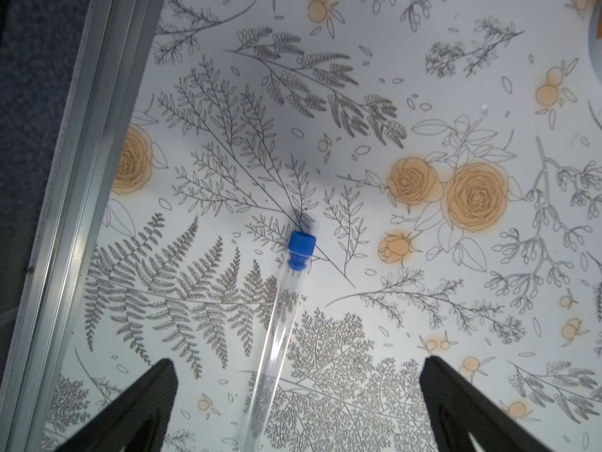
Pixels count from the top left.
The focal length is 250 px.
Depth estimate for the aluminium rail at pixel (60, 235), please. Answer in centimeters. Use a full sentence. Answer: The range from the camera to the aluminium rail at pixel (60, 235) is 19.2 cm.
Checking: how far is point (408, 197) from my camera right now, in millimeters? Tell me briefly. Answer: Point (408, 197) appears at a camera distance of 155 mm.
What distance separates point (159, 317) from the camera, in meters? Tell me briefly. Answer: Point (159, 317) is at a depth of 0.162 m.
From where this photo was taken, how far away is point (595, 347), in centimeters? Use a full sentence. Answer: From the viewpoint of this photo, point (595, 347) is 17.2 cm away.
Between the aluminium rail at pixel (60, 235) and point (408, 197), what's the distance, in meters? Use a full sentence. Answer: A straight line from the aluminium rail at pixel (60, 235) to point (408, 197) would be 0.254 m long.
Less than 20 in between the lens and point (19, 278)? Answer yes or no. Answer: yes
